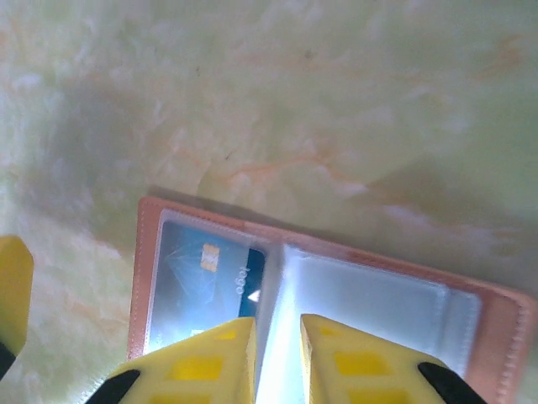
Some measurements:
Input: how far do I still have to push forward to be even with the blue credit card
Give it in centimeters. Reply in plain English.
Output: Looking down the gripper's axis, the fingertips are behind the blue credit card by 4.8 centimetres.
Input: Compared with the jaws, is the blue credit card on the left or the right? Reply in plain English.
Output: In the photo, the blue credit card is found to the left of the gripper.
